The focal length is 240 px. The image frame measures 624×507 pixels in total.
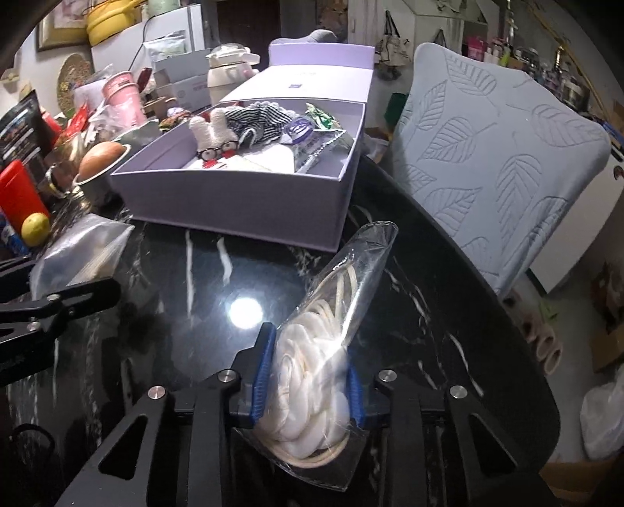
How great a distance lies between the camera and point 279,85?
0.991ft

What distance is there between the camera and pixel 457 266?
162 mm

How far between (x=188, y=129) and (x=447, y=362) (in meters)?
0.363

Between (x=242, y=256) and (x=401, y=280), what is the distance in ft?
0.373

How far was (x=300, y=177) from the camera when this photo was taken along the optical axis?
131 millimetres

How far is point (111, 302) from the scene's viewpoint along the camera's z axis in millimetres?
106

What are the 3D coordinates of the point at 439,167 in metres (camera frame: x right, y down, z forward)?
(0.251, -0.188, 0.381)

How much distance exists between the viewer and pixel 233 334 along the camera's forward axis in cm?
13.4

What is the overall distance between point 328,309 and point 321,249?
0.068 metres

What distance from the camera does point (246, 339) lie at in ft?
0.432

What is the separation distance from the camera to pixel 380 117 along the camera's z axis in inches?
70.85

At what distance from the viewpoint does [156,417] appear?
5.2cm

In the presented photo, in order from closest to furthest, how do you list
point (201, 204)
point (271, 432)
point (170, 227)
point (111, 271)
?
1. point (271, 432)
2. point (111, 271)
3. point (201, 204)
4. point (170, 227)

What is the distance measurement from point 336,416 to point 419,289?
0.347ft

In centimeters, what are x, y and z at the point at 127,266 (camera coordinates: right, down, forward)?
(-15.7, 0.1, 16.7)

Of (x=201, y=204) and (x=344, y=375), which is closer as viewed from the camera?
(x=344, y=375)

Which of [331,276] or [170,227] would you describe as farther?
[170,227]

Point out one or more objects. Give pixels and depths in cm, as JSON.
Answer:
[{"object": "white fabric flower", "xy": [312, 374], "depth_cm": 8.6}, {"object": "grey leaf-patterned chair", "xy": [499, 156], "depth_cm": 27.5}]
